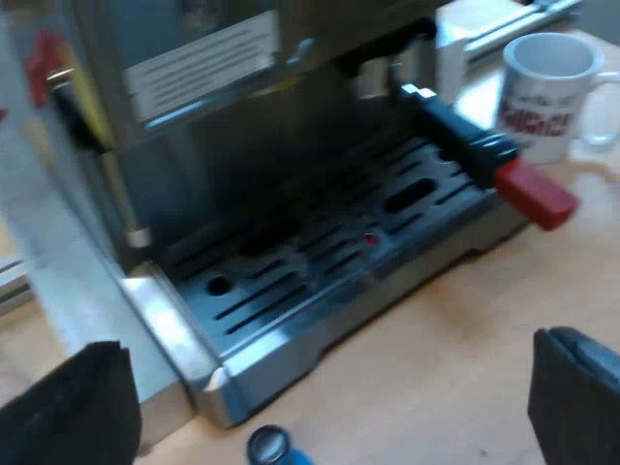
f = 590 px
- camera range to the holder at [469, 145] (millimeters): 353
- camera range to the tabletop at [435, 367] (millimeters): 429
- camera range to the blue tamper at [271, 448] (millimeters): 324
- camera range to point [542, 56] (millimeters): 567
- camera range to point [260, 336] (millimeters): 392
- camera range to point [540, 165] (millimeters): 573
